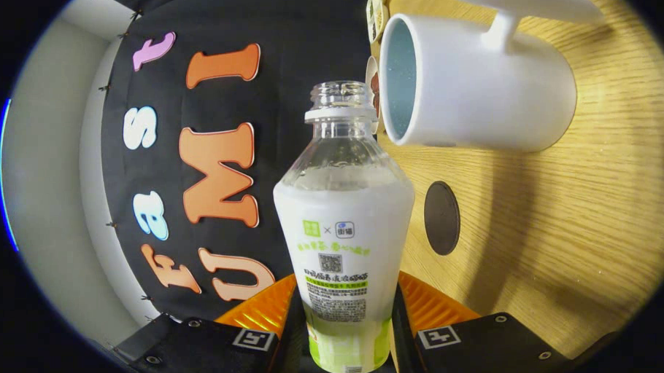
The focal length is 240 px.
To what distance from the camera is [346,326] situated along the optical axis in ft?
0.328

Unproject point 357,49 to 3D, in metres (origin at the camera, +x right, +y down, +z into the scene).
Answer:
(0.074, -0.486, 0.622)

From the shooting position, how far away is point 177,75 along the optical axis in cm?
66.5

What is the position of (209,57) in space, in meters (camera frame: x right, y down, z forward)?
(-0.447, -0.515, 0.648)

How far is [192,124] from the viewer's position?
27.03 inches

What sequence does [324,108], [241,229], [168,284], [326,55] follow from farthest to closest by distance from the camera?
[168,284] > [241,229] > [326,55] > [324,108]

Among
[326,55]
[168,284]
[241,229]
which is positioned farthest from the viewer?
[168,284]

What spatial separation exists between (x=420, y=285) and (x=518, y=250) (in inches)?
3.70

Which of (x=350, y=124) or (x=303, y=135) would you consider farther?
(x=303, y=135)

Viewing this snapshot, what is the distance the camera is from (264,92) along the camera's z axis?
65.8 centimetres

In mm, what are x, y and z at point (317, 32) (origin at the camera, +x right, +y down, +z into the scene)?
(-56, -567, 618)

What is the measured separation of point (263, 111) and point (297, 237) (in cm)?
67.0

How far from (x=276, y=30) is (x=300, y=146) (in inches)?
18.74

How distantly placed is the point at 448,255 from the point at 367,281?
0.209m

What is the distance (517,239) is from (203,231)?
86.3cm

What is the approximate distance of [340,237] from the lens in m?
0.083

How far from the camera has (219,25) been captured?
2.048ft

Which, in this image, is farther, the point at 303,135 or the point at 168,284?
the point at 168,284

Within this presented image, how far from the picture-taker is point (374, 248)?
0.283ft

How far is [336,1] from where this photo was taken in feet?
1.935

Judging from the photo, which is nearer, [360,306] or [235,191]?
[360,306]

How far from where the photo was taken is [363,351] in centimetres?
10.9
